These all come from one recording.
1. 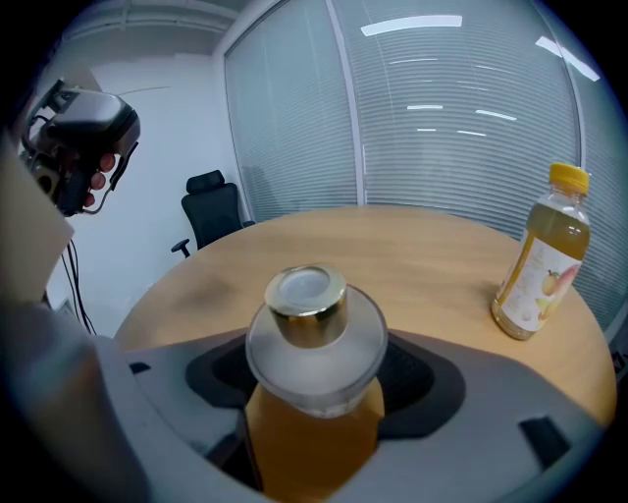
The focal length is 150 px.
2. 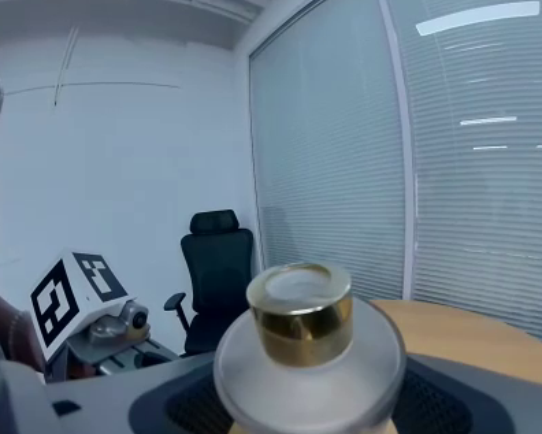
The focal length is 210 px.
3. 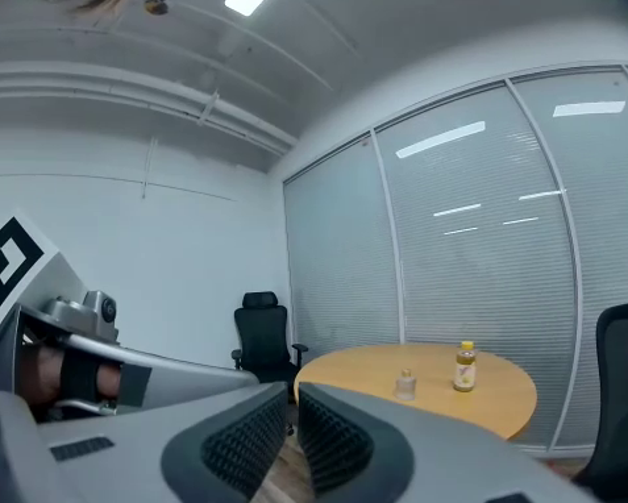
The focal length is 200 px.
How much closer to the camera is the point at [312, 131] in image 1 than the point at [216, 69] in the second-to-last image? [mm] 948 mm
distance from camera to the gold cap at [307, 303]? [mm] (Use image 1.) about 53 mm
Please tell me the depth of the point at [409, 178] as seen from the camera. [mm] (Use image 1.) about 539 mm
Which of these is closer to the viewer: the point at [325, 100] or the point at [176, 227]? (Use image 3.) the point at [176, 227]
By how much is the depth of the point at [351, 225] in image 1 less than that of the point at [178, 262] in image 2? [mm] 1049 mm
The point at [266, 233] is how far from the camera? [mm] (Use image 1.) about 457 mm
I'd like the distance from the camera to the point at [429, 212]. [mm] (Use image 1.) about 501 mm
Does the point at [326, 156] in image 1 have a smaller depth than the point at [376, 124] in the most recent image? yes
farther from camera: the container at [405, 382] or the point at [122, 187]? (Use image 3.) the point at [122, 187]
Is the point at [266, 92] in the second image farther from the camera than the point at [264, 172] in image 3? no
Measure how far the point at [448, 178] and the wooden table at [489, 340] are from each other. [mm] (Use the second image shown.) about 536 mm
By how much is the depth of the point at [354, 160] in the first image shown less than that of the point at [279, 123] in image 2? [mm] 634 mm
